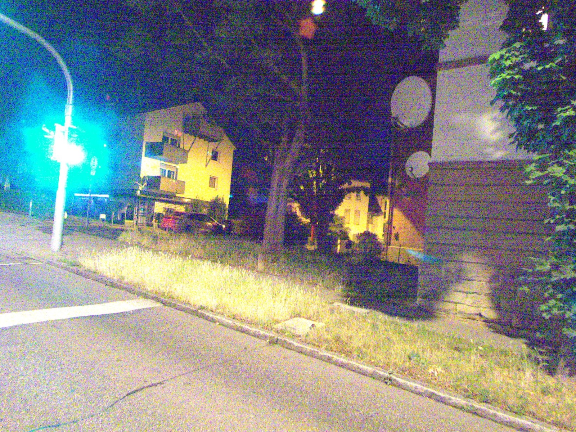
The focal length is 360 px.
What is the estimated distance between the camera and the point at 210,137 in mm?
33735

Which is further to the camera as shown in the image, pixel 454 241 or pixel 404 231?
pixel 404 231

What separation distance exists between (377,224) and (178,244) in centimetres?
3478

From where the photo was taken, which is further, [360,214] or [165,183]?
[360,214]

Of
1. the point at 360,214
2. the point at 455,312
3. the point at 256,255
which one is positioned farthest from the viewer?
the point at 360,214

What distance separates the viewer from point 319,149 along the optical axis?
43.2 ft

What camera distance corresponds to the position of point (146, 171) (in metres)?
30.1

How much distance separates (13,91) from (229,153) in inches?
743

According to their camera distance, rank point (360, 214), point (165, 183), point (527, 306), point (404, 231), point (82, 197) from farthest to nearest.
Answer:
point (360, 214), point (82, 197), point (165, 183), point (404, 231), point (527, 306)

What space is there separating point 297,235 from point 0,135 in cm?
1996

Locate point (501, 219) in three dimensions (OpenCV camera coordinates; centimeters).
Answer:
(401, 6, 653)

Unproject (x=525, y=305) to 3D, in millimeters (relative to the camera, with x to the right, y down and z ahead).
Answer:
(4220, 1532, 6157)

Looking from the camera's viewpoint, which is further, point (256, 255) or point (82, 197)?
point (82, 197)

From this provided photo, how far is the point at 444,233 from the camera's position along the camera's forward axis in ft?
23.1

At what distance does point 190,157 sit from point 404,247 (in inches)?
864

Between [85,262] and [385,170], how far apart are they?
46.2 meters

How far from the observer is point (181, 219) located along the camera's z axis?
21785 millimetres

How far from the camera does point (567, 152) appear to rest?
13.1ft

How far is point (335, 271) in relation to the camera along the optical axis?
424 inches

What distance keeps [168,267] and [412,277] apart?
8924 mm

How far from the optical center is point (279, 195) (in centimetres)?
1210

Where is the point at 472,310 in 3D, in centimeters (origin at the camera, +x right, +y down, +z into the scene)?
(352, 173, 660)

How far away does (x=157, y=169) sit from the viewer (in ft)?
101
